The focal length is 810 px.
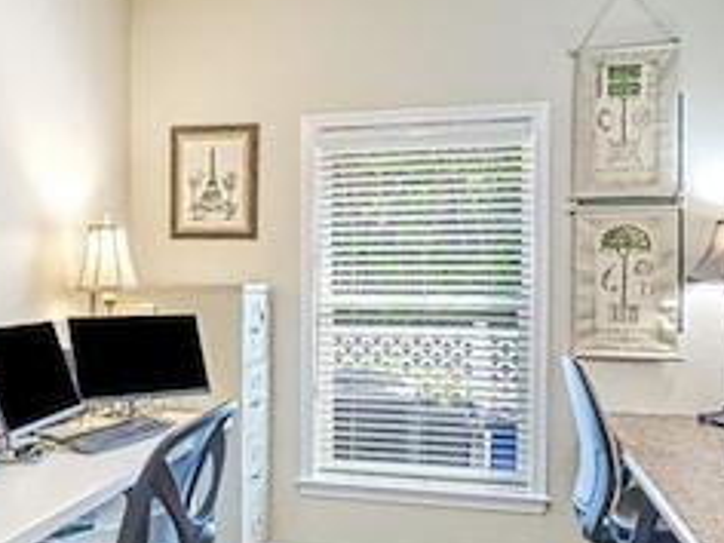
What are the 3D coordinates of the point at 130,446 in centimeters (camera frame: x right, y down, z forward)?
(-75, 56, 251)

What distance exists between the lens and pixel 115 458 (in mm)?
2354

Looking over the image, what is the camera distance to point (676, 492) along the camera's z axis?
2.29 m

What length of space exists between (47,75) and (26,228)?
61 cm

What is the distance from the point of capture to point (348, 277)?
3.65 meters

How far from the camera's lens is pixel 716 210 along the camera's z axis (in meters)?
3.38

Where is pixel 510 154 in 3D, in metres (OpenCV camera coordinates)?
(0.59, -0.49, 3.52)

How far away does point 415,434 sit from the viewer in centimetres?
361

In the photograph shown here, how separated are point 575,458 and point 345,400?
98 cm

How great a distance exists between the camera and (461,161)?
3554 millimetres

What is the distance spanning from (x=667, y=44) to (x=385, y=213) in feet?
4.20

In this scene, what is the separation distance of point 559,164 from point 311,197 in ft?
3.41

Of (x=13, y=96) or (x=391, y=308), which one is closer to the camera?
(x=13, y=96)

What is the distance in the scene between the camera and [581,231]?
3441 mm

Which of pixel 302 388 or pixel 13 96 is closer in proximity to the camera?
pixel 13 96

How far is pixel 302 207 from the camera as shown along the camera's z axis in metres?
3.61

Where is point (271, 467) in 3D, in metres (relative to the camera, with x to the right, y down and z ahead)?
(-0.43, 0.88, 3.61)

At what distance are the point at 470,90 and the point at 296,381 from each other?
1463 mm

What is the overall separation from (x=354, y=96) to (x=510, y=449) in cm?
165

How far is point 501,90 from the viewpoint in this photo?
11.5ft
